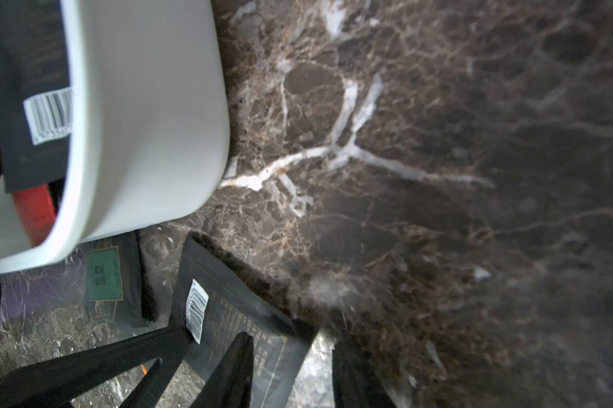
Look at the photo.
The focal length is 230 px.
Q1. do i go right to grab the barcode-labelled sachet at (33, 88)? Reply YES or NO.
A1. NO

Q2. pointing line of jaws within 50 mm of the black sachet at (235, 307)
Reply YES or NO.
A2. YES

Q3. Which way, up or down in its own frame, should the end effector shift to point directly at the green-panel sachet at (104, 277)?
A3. down

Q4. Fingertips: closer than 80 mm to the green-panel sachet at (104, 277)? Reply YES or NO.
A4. NO

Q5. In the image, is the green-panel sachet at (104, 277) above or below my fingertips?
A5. above

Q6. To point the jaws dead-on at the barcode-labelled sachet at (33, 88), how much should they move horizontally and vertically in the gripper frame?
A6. 99 mm to the left, then 87 mm up

